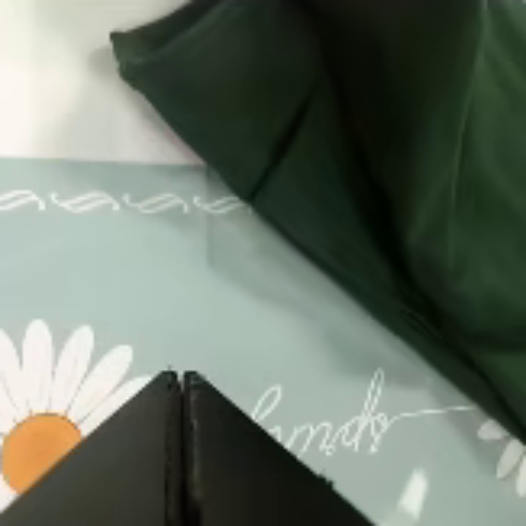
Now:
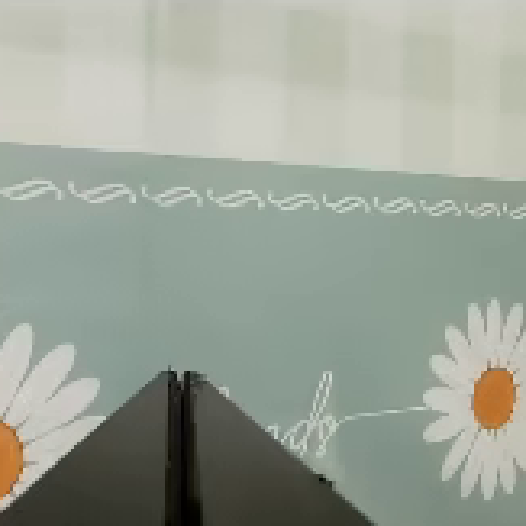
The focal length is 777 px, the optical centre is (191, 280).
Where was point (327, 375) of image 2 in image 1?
[379, 374]
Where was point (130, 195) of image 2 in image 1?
[183, 204]
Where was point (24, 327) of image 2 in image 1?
[84, 329]
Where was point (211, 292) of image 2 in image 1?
[261, 294]
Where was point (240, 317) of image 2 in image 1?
[290, 319]
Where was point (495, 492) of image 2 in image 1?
out of view
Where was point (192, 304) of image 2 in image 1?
[243, 307]
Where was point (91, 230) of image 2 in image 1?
[146, 238]
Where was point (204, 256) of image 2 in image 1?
[255, 261]
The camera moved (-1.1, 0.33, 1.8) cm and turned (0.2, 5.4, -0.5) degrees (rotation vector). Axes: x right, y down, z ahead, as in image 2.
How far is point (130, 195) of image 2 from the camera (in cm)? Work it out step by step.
Same point in image 1: (183, 204)
Lens distortion: small
Corrected for the turn = (183, 204) rotated by (-0.2, -5.4, 0.5) degrees = (110, 206)
Shift in x = 110 - 130 = -20 px
Pixels from centre = 110 - 191 = -81 px
Depth = (focal length * move right - pixels from centre * move ahead) / shift = (777 * (-1.1) - (-81) * 1.8) / (-20) = (-854.7 - (-145.8)) / (-20) = -708.9 / (-20) = 35.4 cm
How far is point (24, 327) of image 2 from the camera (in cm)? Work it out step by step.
Same point in image 1: (84, 329)
Lens distortion: small
Corrected for the turn = (84, 329) rotated by (-0.2, -5.4, 0.5) degrees = (8, 331)
Shift in x = 8 - 24 = -16 px
Pixels from centre = 8 - 191 = -183 px
Depth = (focal length * move right - pixels from centre * move ahead) / shift = (777 * (-1.1) - (-183) * 1.8) / (-16) = (-854.7 - (-329.4)) / (-16) = -525.3 / (-16) = 32.8 cm
